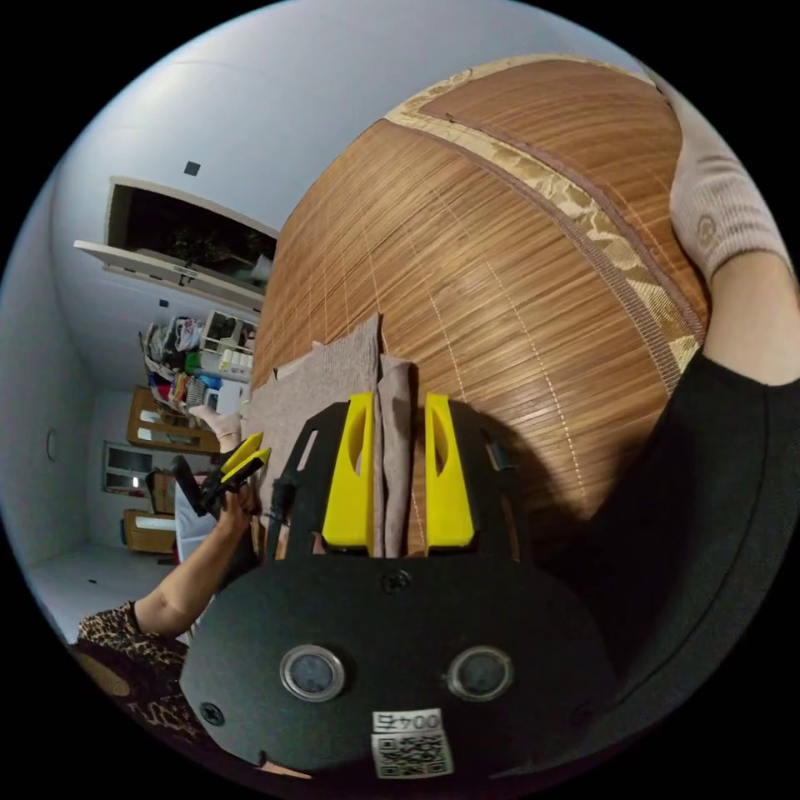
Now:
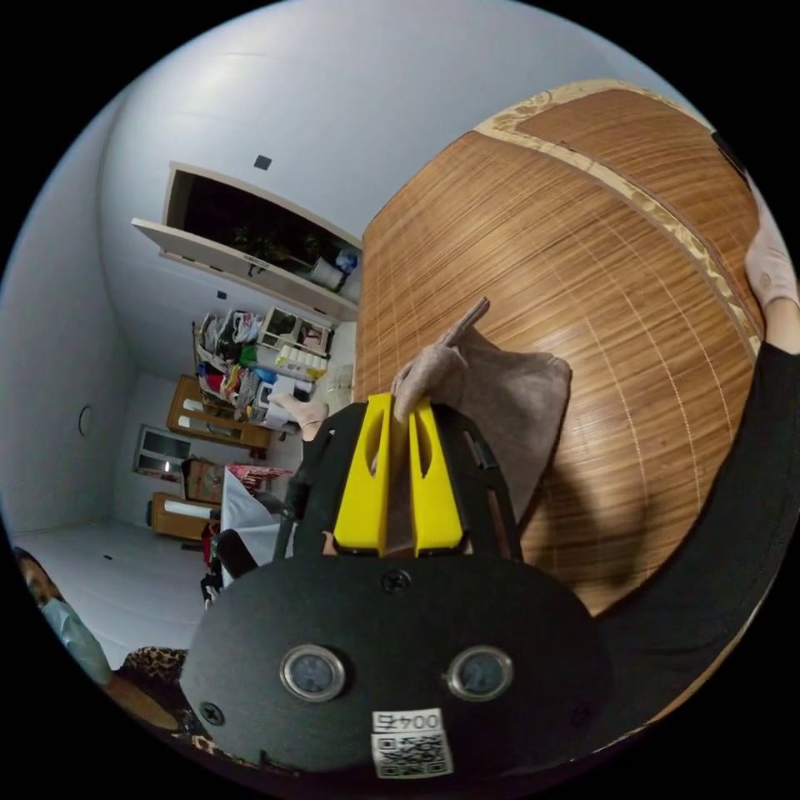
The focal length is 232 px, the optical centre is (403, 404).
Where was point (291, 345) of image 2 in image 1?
[232, 348]
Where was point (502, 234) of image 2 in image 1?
[350, 235]
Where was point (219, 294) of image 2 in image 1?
[161, 303]
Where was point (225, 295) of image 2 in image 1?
[167, 303]
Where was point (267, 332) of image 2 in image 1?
[207, 337]
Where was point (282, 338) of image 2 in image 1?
[222, 342]
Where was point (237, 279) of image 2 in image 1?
[177, 286]
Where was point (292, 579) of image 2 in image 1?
on the gripper
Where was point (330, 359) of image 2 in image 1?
hidden
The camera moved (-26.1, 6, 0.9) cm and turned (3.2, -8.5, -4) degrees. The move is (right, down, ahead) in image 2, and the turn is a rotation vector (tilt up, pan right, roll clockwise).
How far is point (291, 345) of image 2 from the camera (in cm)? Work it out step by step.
Match in image 1: (232, 348)
Lens distortion: too large to triangulate
Depth by eye ≈ 262.9 cm
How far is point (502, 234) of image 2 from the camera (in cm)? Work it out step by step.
Match in image 1: (350, 235)
Lens distortion: too large to triangulate
Depth by eye ≈ 43.5 cm
